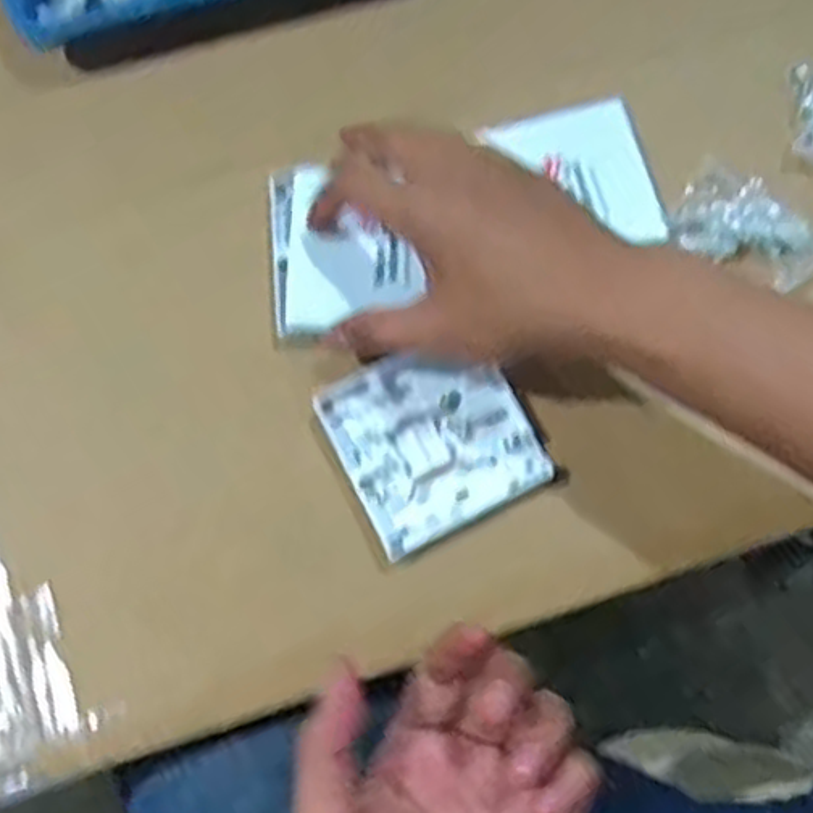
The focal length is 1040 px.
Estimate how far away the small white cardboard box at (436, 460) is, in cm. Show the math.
Endpoints: (349, 483), (518, 395)
Physical size: about 9.1 cm
Size in the image = sqrt((518 - 349)^2 + (483 - 395)^2) = 191 px
Distance from the camera = focal length * physical size / size in the image = 1040 * 9.1 / 191 = 49.5 cm
